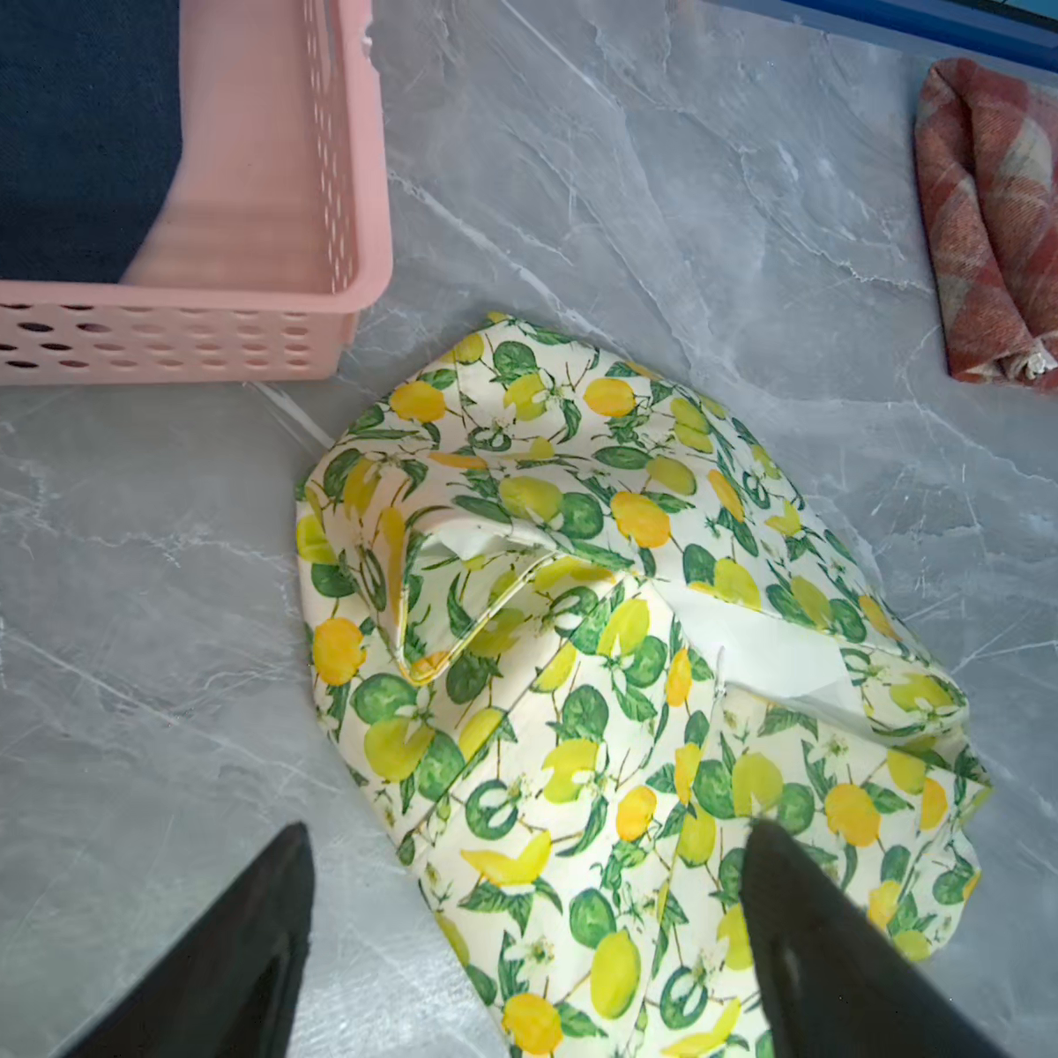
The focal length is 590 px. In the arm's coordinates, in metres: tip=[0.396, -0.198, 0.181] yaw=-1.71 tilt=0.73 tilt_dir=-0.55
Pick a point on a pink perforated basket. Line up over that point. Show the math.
Pink perforated basket: at (257, 319)
Spot straight below the gripper: (403, 738)
Error right in the image: about -0.056 m
Error up in the image: about 0.126 m
Image right, in the arm's axes = (cos(yaw), sin(yaw)) = (cos(-1.71), sin(-1.71)) = (-0.139, -0.990)
Image up, in the arm's axes = (-sin(yaw), cos(yaw)) = (0.990, -0.139)
Move = error right * image right + error up * image up = -0.056 * (-0.139, -0.990) + 0.126 * (0.990, -0.139) = (0.133, 0.038) m
New position = tip + move = (0.396, -0.198) + (0.133, 0.038) = (0.529, -0.160) m
Length of the move = sqrt(0.133^2 + 0.038^2) = 0.138 m
Lined up already (within 0.02 m)? 0.138 >= 0.02, so no
